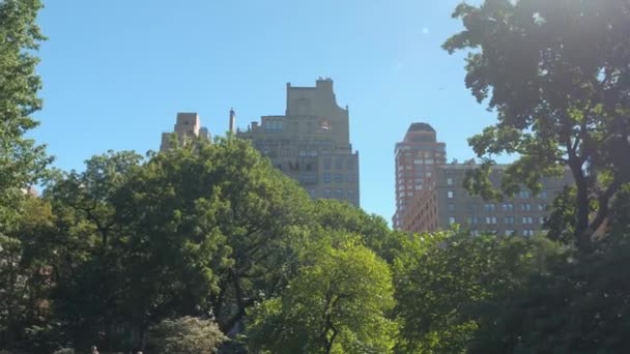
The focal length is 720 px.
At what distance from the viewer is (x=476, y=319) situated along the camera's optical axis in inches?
812

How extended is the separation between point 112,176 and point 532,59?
27.3 m

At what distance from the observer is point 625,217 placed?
2070 cm

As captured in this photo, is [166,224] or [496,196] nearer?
[496,196]

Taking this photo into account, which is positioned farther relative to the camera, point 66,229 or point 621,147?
point 66,229

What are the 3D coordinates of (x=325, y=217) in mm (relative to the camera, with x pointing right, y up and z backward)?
(775, -2917, -51125)

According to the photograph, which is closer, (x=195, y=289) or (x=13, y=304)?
(x=195, y=289)

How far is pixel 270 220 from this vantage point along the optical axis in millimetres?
40500

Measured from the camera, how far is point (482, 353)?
18.0m

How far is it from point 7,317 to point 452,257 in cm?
2870

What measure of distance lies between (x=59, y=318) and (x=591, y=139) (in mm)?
31248

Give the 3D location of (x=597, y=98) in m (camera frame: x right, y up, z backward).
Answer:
(8.78, 2.43, -22.30)

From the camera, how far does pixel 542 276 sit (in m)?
18.7

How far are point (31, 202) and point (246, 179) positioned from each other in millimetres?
12027

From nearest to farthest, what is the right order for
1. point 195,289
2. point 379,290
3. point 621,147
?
point 621,147 < point 379,290 < point 195,289

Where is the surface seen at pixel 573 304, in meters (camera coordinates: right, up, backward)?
(6.04, -2.99, -16.77)

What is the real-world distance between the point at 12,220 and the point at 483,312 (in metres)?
16.9

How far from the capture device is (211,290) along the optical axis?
118 feet

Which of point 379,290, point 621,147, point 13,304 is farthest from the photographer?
point 13,304

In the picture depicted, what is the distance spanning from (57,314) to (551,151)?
2928 centimetres

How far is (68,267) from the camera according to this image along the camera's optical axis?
42.5m

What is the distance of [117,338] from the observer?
45.2 metres

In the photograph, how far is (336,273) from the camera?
85.5ft
